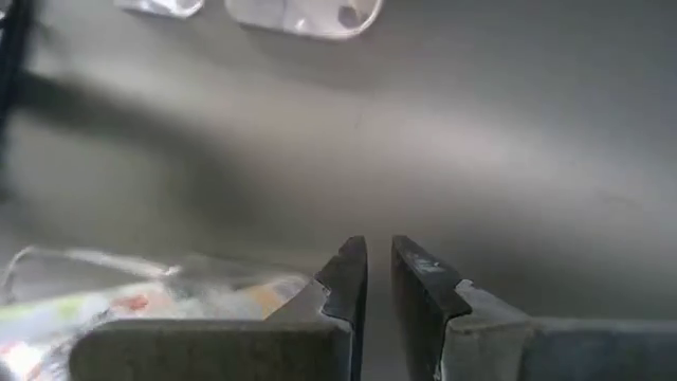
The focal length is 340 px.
**What distance is the point at column 519, row 39 from the camera at? Use cm. No need to be exact. Answer in JSON.**
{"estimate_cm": 20}

**Give me the range from the camera to the point at column 143, row 209. Use cm. No need to be exact. Answer in JSON.**
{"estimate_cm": 33}

**Depth of the point at column 53, row 228 minus depth of the point at column 179, row 142? Use cm. No need to be exact. Answer in JSON.**
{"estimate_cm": 8}

**How far do you reckon the point at column 197, row 195 is from the point at column 53, row 228? Use cm. No need to be exact. Answer in JSON.**
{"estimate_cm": 23}

**Say how far the point at column 495, row 107 is from the point at column 519, row 39. Use cm. No need to be exact. Answer in JSON.**
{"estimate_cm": 4}

